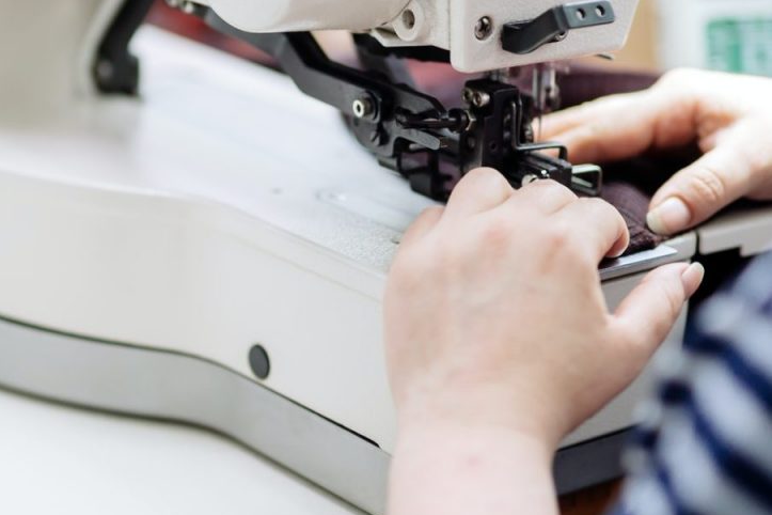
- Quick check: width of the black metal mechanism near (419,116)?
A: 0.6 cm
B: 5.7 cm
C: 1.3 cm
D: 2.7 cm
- B
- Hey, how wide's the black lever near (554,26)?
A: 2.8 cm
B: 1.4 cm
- B
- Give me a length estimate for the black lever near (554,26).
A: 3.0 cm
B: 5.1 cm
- B
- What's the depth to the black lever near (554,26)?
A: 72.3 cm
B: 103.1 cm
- B
